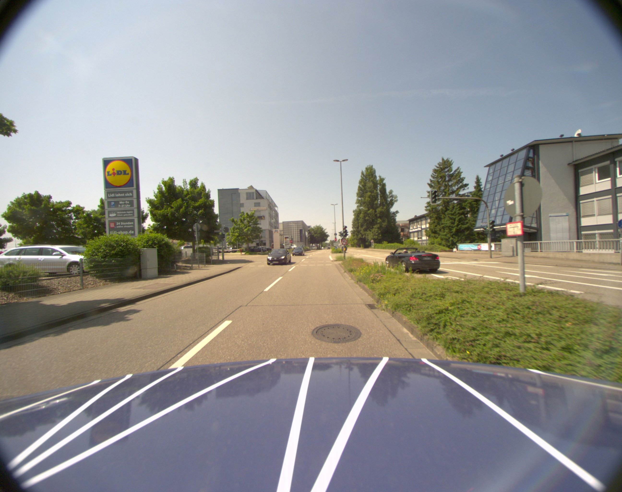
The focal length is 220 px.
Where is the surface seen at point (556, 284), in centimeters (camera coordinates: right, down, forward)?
(930, 137, 832)

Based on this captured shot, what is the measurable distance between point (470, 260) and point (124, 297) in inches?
975

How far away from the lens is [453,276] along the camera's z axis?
35.3ft

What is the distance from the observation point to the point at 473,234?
35.5 meters

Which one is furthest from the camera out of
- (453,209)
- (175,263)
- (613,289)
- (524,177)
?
(453,209)

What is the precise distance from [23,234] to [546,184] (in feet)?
202

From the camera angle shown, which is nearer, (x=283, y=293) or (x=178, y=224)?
(x=283, y=293)

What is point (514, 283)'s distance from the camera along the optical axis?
8.77 m

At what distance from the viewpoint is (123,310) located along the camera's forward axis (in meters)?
6.18

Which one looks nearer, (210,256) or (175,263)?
(175,263)

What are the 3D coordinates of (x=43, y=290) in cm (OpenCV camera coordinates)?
(-915, 142, 742)

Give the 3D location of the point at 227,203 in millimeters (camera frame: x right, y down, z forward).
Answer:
(-26639, -14041, 68909)

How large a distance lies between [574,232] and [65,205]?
61.6m

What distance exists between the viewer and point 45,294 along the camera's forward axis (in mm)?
7224

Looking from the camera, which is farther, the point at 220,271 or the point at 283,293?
the point at 220,271

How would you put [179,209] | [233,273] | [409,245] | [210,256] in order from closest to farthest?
[233,273]
[179,209]
[210,256]
[409,245]

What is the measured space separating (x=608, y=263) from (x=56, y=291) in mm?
28851

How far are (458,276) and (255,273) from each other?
1130 centimetres

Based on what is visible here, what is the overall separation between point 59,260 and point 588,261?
31.0 m

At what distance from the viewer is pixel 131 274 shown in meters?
10.3

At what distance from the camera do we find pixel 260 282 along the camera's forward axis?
1052 cm

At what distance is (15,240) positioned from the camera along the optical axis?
3107cm

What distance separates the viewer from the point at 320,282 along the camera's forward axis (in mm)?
10058
